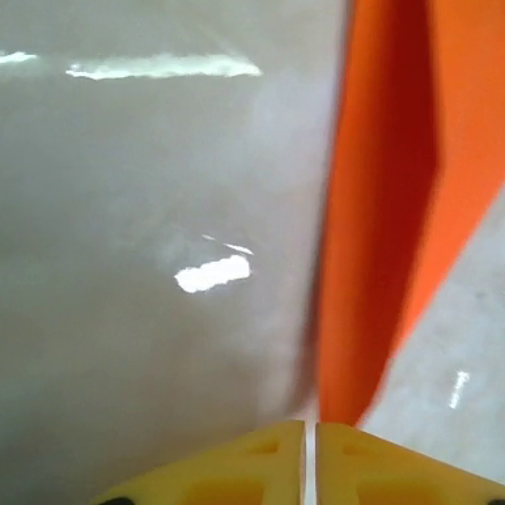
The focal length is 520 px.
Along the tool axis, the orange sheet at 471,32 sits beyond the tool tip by 1.8 inches.
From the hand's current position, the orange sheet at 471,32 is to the right.
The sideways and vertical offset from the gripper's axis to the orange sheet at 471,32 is 1.3 inches right and 2.7 inches up.
